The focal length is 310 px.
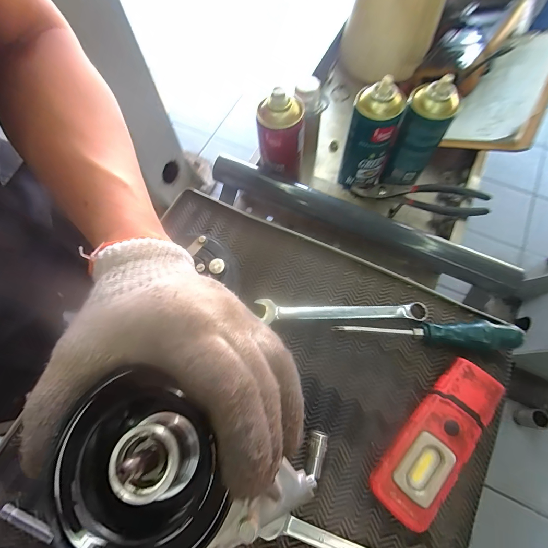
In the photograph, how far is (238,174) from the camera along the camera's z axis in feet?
1.526

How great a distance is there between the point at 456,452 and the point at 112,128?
42.1 centimetres

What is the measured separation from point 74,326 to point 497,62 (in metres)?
0.751

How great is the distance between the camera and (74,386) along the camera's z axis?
0.537 feet

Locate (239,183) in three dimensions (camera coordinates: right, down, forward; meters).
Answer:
(-0.052, -0.137, 0.469)

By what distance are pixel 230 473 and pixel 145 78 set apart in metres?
1.176

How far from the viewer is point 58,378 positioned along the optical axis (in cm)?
16.5

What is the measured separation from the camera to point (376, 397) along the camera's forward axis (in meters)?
0.334

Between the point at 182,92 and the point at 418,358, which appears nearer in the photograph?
the point at 418,358

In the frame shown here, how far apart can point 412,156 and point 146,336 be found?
0.445 metres

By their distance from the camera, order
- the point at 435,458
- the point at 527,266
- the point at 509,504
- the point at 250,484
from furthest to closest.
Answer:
1. the point at 527,266
2. the point at 509,504
3. the point at 435,458
4. the point at 250,484

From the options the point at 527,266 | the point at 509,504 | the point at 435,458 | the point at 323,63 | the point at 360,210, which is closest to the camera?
the point at 435,458

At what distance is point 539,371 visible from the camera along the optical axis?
1.070m

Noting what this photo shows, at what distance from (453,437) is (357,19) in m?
0.680

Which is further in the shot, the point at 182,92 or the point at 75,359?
the point at 182,92

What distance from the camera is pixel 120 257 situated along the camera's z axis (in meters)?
0.200

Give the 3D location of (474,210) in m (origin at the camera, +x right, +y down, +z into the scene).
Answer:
(0.289, -0.092, 0.449)

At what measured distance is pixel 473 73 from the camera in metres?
0.526

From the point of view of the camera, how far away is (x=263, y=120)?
0.398 m

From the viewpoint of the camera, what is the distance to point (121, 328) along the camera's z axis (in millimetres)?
171

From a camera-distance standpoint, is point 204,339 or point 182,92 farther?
point 182,92

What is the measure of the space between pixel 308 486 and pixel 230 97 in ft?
4.899

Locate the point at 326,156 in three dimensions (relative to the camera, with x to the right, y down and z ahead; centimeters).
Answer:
(10.0, -22.1, 58.4)
